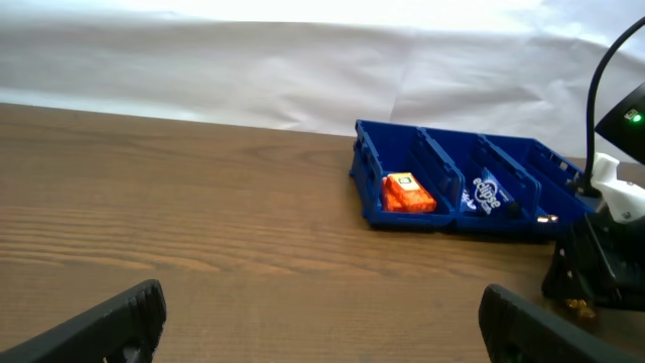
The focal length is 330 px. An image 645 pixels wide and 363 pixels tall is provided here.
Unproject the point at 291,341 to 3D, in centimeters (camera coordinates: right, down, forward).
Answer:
(-1.9, 13.0, 26.6)

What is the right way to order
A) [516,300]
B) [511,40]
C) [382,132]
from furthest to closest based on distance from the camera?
1. [511,40]
2. [382,132]
3. [516,300]

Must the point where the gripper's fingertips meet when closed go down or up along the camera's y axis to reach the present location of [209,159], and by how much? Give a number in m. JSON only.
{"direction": "up", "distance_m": 0.070}

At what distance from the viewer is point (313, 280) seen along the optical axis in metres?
0.322

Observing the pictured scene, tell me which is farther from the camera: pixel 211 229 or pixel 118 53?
pixel 118 53

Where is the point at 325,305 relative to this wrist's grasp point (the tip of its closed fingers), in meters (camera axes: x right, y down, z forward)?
(0.009, 0.077, 0.204)

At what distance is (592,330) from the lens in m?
0.313

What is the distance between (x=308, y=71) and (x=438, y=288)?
39.7cm

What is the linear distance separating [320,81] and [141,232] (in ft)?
1.216

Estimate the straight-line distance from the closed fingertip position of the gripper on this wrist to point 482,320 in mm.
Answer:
47

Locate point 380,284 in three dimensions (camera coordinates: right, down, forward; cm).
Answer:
(6.6, 10.3, 32.9)

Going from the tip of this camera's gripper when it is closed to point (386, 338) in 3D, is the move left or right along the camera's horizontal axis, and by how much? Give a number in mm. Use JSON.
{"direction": "right", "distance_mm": 61}

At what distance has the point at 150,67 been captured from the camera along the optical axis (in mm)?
547

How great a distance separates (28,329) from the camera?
24.5 cm

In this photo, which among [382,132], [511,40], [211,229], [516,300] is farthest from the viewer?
[511,40]

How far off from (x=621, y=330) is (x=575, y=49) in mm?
463

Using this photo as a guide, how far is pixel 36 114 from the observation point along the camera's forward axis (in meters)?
0.540

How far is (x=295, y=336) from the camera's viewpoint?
10.63 inches

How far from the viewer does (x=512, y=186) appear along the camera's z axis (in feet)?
1.372

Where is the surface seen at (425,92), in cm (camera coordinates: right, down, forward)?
(19.7, -16.1, 58.0)

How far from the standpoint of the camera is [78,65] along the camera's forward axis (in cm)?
54.0

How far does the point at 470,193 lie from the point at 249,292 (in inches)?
13.74

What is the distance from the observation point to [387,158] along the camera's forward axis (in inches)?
20.22

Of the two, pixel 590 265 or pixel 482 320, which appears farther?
pixel 590 265

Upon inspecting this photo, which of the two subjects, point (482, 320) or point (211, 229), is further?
point (211, 229)

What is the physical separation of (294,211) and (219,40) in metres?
0.319

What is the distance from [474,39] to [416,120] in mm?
159
